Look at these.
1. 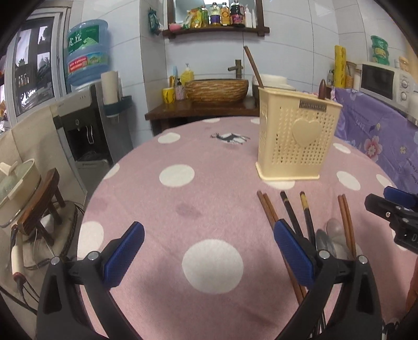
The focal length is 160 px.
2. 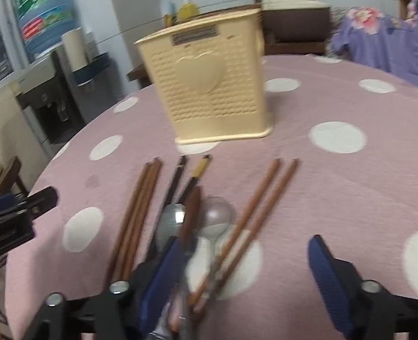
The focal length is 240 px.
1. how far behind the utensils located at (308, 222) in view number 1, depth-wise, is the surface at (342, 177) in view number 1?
3.1 inches
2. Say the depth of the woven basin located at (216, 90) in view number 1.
28.7 inches
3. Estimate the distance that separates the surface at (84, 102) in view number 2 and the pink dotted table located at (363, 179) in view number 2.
40.8 inches
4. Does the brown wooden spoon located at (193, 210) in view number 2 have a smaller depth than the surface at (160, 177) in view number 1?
yes
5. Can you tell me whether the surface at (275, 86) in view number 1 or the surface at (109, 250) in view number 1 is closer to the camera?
the surface at (109, 250) in view number 1
